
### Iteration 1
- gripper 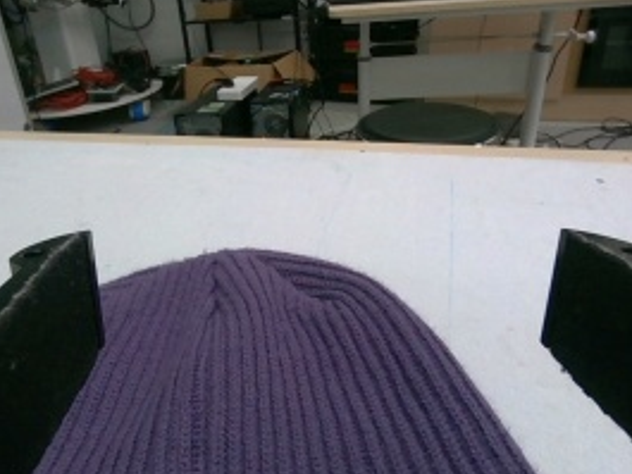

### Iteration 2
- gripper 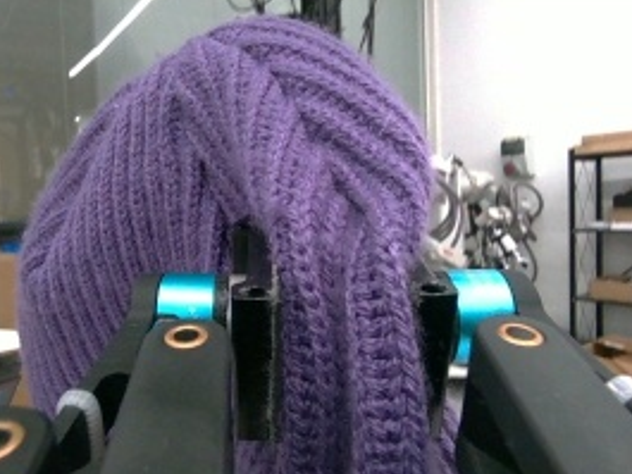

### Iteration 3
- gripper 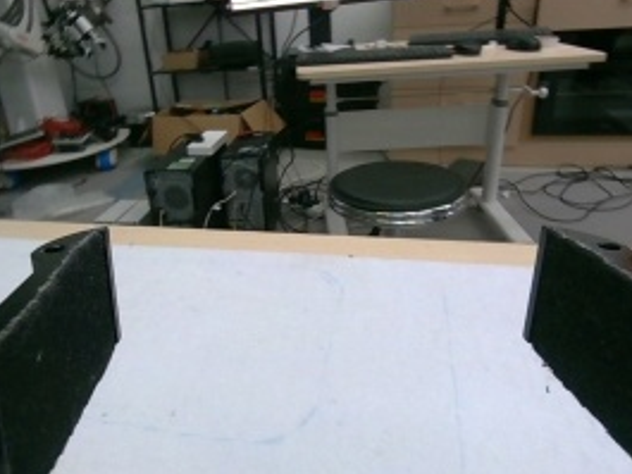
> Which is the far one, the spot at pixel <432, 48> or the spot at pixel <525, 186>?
the spot at pixel <525, 186>
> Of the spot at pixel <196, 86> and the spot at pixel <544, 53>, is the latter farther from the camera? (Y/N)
N
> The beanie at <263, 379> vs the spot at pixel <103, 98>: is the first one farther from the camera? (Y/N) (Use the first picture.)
N
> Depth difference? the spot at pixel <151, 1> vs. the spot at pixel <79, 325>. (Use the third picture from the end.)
about 312.2 cm
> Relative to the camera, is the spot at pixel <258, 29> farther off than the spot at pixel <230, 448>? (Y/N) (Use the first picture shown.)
Y
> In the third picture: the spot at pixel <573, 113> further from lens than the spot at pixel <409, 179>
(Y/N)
Y
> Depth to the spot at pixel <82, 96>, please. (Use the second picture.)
about 243.7 cm
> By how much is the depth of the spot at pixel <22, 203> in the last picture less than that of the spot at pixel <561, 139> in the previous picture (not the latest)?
83.8 cm
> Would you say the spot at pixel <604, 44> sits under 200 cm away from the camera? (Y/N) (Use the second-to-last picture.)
N
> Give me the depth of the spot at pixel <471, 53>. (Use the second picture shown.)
about 367.3 cm
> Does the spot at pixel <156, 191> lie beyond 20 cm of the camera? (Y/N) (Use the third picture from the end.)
Y
